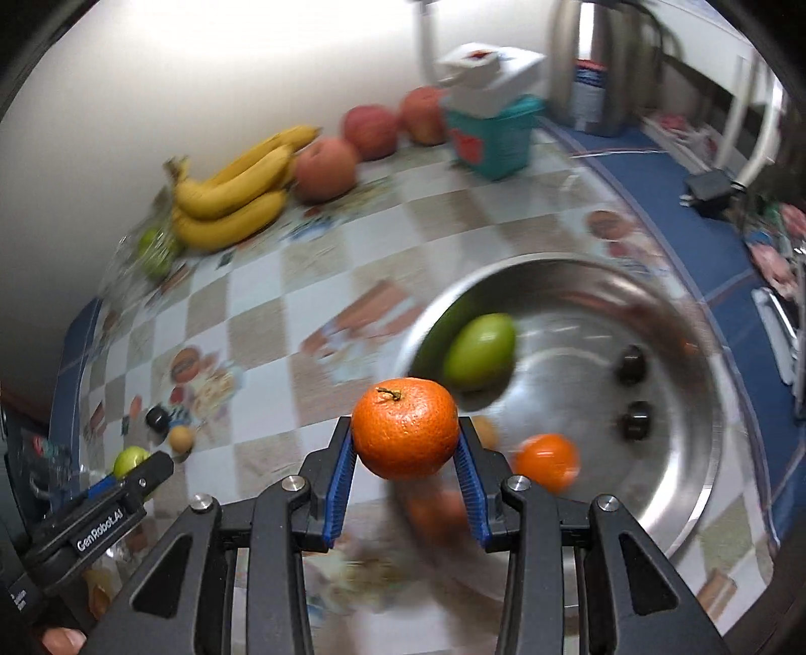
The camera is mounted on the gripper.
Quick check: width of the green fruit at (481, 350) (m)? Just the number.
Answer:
0.040
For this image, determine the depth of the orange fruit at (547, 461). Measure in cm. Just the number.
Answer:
14.5
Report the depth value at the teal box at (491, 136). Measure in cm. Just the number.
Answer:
22.9
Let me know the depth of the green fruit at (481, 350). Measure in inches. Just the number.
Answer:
7.0
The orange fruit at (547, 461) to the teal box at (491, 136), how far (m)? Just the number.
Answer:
0.269
